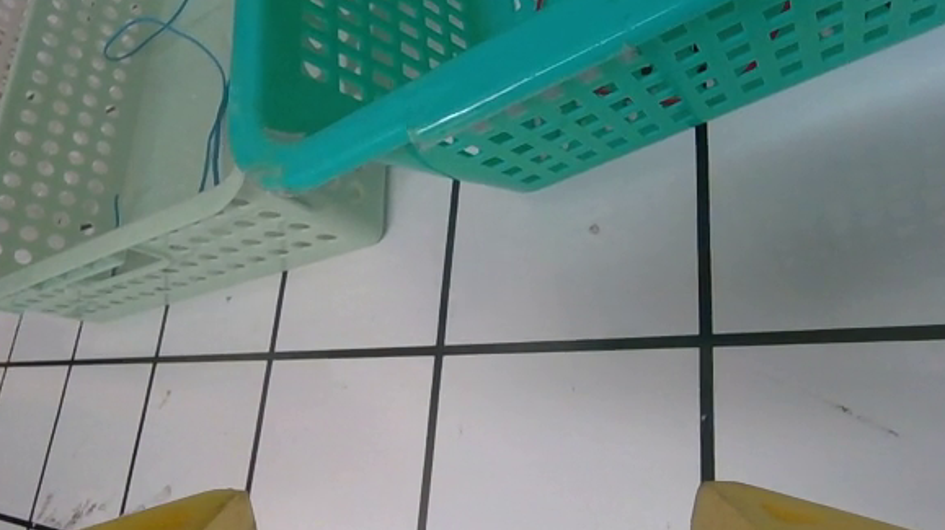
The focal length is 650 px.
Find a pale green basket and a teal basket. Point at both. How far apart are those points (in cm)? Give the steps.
Pale green basket: pixel (116, 194), depth ≈ 43.2 cm
Teal basket: pixel (395, 43), depth ≈ 23.2 cm
Difference across the image ≈ 21.0 cm
Depth difference = 43.2 - 23.2 = 20.0 cm
Straight-line distance = √(difference across the image² + depth difference²) = √(21.0² + 20.0²) = 29.0 cm
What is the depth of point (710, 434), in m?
0.185
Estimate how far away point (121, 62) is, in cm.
45.6
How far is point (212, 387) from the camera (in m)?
0.324
